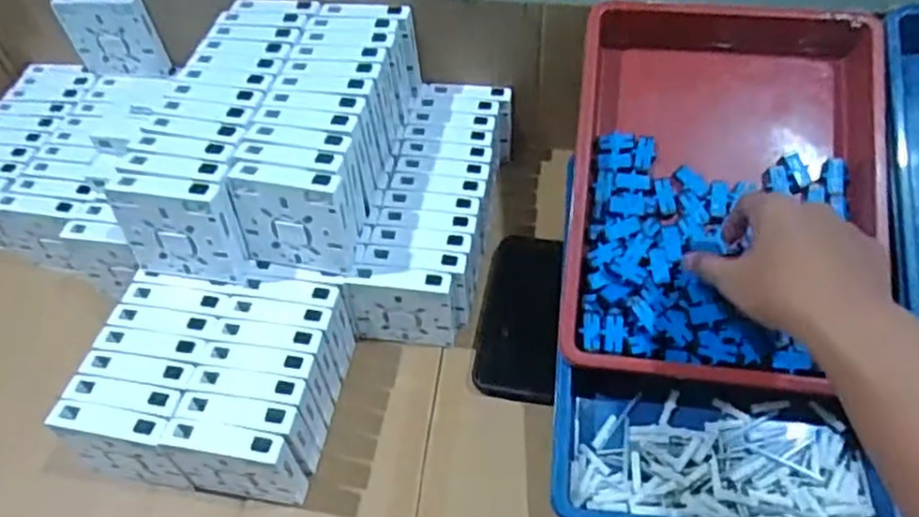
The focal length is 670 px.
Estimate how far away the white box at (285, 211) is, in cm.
52.5
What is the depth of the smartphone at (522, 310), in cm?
59.5
